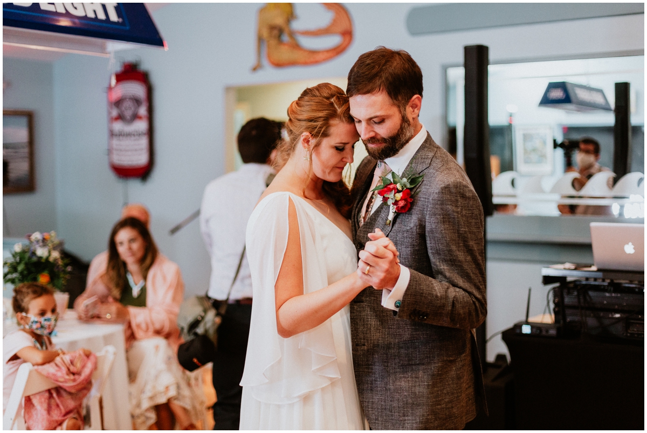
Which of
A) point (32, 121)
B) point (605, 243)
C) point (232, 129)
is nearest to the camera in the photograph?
point (605, 243)

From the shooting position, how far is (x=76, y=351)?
2748mm

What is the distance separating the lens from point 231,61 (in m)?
5.55

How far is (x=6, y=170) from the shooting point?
660cm

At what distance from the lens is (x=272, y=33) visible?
529cm

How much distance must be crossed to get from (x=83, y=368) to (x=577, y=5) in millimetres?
3799

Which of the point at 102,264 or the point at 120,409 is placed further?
the point at 102,264

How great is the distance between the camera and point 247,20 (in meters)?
5.44

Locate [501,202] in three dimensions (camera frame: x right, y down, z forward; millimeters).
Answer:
(1343, -108, 4453)

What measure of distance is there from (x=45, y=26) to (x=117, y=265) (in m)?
1.74

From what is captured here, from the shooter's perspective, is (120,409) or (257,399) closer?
(257,399)

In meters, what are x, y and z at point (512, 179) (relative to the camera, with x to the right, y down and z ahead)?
(1.42, -0.28, 4.43)

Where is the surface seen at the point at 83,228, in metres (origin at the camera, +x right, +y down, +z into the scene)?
(-2.75, 0.13, 6.77)

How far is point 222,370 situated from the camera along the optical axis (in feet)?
9.91

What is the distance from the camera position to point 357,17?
15.9 ft

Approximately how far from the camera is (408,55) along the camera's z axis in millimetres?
1659

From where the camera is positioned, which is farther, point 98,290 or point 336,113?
point 98,290

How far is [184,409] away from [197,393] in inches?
7.4

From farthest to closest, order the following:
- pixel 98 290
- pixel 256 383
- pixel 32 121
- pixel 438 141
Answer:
pixel 32 121 > pixel 438 141 > pixel 98 290 > pixel 256 383

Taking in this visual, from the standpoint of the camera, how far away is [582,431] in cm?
261

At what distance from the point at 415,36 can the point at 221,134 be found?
2.09m

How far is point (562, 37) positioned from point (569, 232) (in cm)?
136

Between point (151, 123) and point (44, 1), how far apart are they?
362cm
